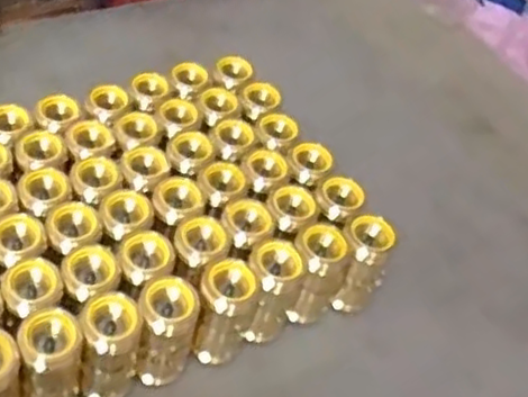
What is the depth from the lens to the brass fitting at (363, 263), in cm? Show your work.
Edge pixels: (372, 214), (355, 312)
True span across the line of sight ≈ 6.1 cm
Span in pixels = √((372 - 355)² + (312 - 214)²) = 99 px
Focal length ≈ 740 px
Depth = focal length · true span / span in pixels = 740 · 6.1 / 99 = 45.6 cm
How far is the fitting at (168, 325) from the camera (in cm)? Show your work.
Edge pixels: (168, 276), (165, 385)
True span across the line of sight ≈ 6.0 cm
Span in pixels = √((168 - 165)² + (385 - 276)²) = 109 px
Depth = focal length · true span / span in pixels = 740 · 6.0 / 109 = 40.7 cm
